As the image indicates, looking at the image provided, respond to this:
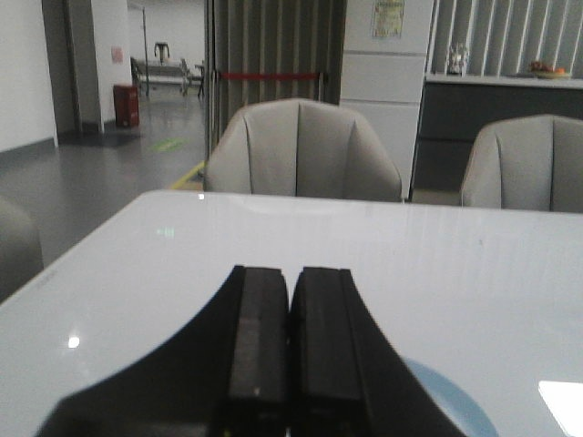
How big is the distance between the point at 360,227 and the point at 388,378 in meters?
0.713

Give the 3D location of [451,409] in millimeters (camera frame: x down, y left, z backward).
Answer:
(174, -131, -372)

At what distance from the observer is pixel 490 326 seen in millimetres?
499

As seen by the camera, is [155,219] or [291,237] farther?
[155,219]

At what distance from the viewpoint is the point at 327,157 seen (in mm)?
1191

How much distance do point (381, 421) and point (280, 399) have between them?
0.052 ft

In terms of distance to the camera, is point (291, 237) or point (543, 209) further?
point (543, 209)

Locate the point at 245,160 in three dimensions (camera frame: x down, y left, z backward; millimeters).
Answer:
(-98, 121, -1157)

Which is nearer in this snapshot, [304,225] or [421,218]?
[304,225]

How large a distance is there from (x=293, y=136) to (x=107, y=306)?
79.7 centimetres

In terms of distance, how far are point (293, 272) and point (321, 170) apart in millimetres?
625

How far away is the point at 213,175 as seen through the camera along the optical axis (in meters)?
1.087

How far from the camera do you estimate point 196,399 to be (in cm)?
6.8

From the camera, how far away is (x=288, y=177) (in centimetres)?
121.3

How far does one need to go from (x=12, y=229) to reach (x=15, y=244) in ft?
0.080

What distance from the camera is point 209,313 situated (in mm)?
92

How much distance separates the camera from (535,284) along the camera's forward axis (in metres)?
0.600

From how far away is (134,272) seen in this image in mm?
588

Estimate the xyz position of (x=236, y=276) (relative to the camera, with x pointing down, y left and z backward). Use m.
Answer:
(0.019, 0.014, -0.109)

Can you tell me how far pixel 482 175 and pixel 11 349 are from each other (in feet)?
3.104

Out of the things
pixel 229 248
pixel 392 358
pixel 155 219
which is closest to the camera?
pixel 392 358

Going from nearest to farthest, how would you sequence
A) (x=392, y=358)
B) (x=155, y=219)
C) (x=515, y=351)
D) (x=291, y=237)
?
(x=392, y=358), (x=515, y=351), (x=291, y=237), (x=155, y=219)

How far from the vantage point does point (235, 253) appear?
657 millimetres
